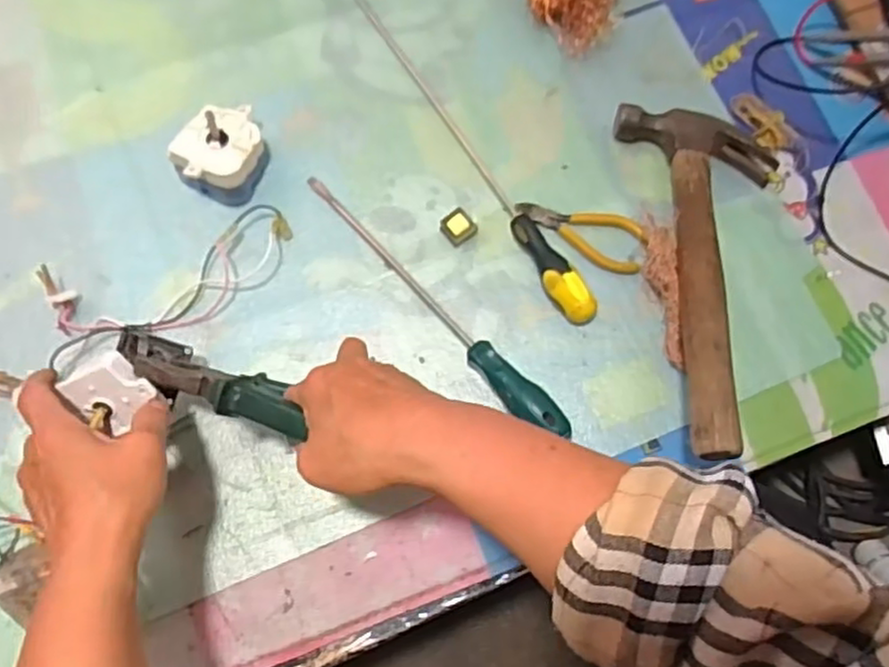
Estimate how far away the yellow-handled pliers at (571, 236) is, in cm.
56.1
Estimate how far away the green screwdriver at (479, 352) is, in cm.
53.7
